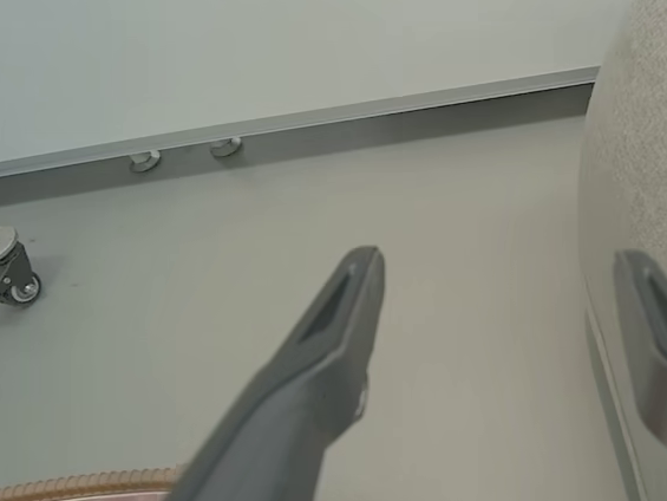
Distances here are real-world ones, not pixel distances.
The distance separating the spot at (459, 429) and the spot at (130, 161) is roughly 574 millimetres.
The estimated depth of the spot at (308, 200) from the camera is 679 millimetres.
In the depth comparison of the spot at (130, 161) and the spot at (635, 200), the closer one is the spot at (635, 200).
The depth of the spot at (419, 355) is 513 millimetres.
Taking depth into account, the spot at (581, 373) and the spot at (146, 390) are 390 millimetres apart.
